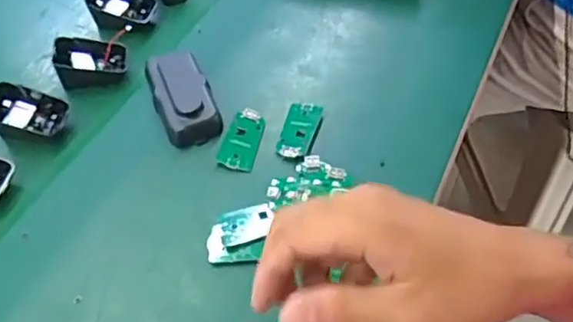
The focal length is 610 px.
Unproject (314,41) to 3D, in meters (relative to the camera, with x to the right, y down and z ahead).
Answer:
(0.030, -0.127, 0.636)

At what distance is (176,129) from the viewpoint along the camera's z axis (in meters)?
0.537

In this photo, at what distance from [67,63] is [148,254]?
223mm

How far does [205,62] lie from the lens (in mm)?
588

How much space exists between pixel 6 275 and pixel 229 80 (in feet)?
0.818

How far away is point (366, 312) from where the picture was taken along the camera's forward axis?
0.277 m

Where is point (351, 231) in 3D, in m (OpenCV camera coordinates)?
(0.030, 0.032, 0.285)

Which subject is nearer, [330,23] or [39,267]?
[39,267]

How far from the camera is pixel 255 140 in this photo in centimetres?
55.2

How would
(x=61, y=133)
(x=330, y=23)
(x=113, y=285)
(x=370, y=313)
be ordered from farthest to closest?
(x=330, y=23), (x=61, y=133), (x=113, y=285), (x=370, y=313)

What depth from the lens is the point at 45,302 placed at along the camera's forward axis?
46.1cm

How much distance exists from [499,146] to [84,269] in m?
1.073

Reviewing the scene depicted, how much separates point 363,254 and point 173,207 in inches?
10.12

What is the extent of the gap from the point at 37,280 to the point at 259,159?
200mm

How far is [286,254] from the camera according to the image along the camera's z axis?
29.2 cm

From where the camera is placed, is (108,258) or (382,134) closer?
(108,258)

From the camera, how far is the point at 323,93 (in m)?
0.581

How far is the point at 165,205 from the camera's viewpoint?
51.1 cm

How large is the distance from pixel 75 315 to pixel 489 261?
12.07 inches

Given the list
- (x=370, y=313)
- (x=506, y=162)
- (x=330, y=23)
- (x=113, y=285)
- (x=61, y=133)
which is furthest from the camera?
(x=506, y=162)

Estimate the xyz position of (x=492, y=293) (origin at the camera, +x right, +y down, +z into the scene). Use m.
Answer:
(0.093, 0.059, 0.282)

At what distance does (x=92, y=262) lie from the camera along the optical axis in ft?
1.582

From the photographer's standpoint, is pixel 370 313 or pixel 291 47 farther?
pixel 291 47
